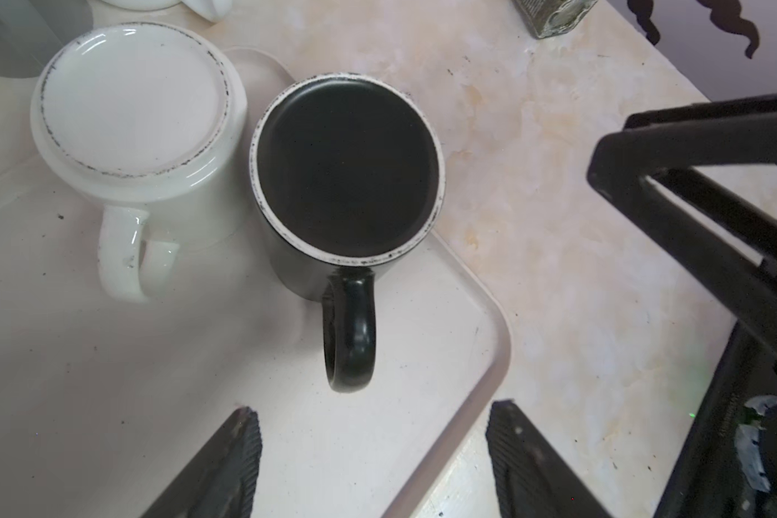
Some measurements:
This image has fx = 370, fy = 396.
So that the arms' paths don't cross, which object should the right-hand arm in the image handle, the handle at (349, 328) or the white mug at (139, 109)?
the handle
Does a band rising from the image's bottom edge touch the white mug at (139, 109) before it touches the handle?
no
If someone crossed the white mug at (139, 109) over to the gripper's opposite side, would it move left or right as seen by the camera?
right
Scanning this photo from top to bottom, which do you reach first, the black mug at (346, 157) or the handle?
the black mug
